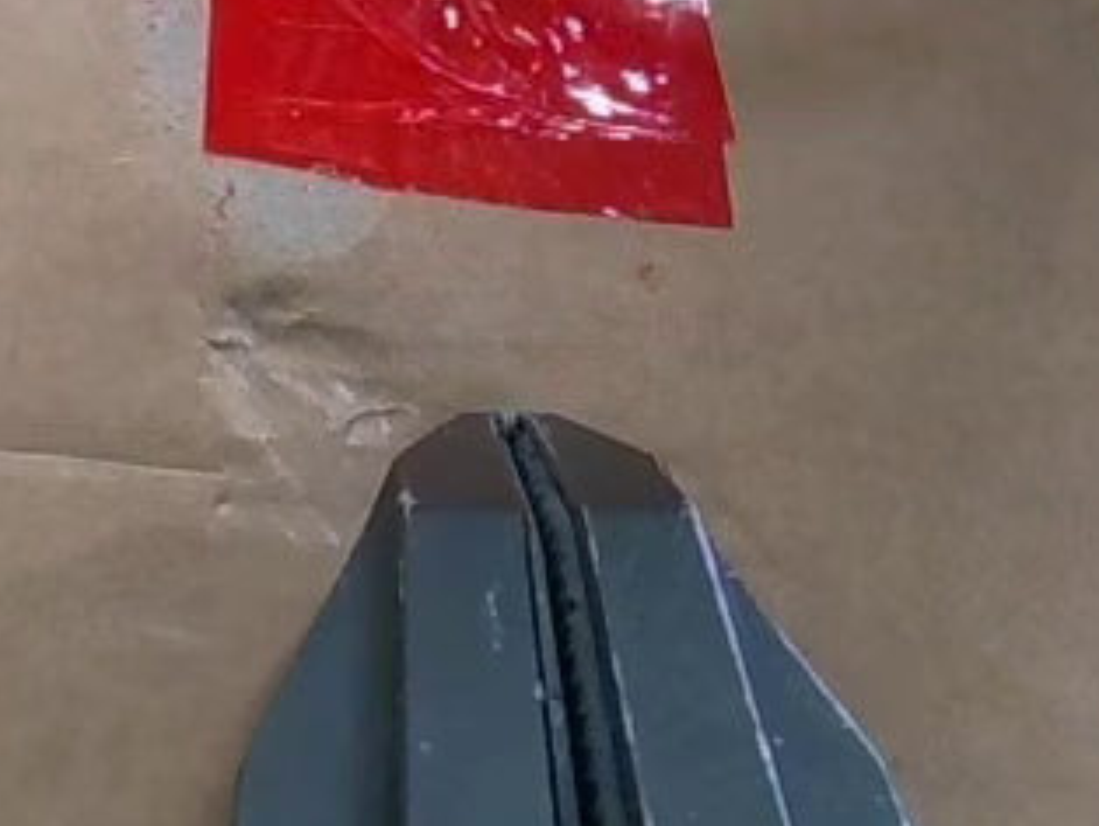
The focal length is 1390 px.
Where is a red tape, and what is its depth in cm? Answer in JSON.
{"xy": [467, 50], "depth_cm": 12.3}
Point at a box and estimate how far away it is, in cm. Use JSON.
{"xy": [348, 439], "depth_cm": 10.5}
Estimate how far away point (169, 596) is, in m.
0.096
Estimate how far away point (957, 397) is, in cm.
11.6
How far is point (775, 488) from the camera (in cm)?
11.0
